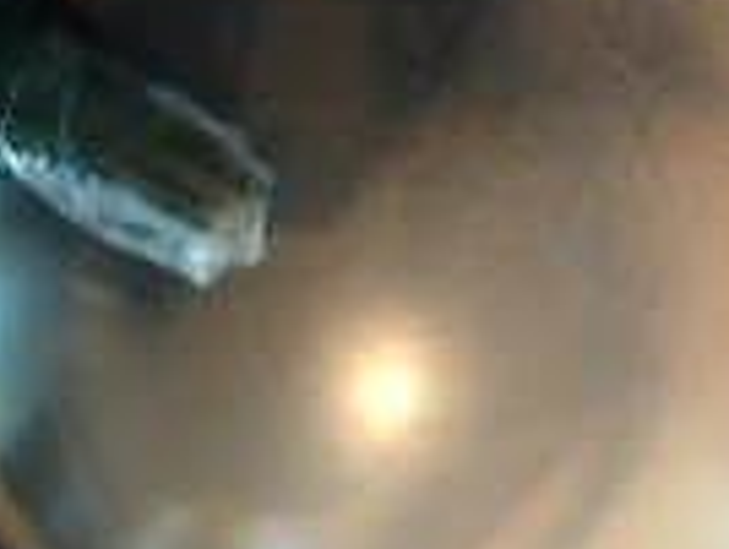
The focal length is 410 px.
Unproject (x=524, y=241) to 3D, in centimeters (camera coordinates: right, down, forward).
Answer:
(2.4, -0.5, 6.0)

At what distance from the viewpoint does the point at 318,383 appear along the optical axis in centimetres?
7.6

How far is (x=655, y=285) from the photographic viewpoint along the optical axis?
56mm

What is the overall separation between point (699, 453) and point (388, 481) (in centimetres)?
7.1

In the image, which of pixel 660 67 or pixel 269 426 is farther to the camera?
pixel 269 426

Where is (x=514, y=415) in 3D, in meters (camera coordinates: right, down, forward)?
(0.026, 0.026, 0.070)

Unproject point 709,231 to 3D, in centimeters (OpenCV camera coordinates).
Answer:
(5.5, -0.9, 5.1)

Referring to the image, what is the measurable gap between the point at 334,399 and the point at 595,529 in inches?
2.76

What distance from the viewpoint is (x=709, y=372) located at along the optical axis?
0.190 ft

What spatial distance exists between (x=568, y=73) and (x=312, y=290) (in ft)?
0.167

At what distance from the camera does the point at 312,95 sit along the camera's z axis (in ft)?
0.201

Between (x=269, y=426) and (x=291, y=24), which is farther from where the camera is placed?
(x=269, y=426)

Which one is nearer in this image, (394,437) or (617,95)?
(617,95)

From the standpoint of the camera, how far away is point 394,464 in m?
0.079

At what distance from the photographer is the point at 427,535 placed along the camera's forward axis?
0.085 m

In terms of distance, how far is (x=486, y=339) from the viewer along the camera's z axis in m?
0.066

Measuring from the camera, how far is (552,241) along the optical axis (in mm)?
59

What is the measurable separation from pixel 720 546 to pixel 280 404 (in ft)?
0.427

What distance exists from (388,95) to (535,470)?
0.243 feet

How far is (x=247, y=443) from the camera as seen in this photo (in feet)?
0.277
